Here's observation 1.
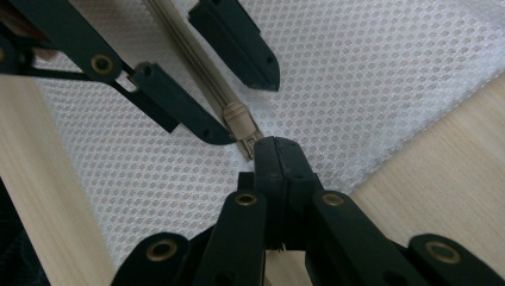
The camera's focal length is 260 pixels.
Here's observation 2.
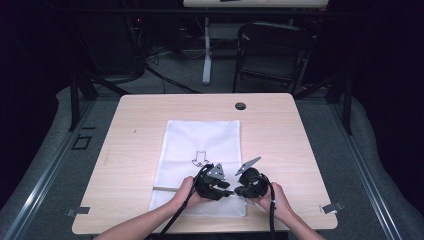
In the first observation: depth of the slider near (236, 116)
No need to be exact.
It's 10 cm away.
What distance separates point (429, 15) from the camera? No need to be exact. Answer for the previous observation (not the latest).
It's roughly 11 cm from the lens.
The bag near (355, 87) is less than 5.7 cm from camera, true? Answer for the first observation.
no
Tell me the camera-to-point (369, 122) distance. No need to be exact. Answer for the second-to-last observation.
About 11 cm from the camera.
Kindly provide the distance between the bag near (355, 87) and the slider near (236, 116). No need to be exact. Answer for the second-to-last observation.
5 cm or so.
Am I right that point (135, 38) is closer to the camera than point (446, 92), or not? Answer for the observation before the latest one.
no
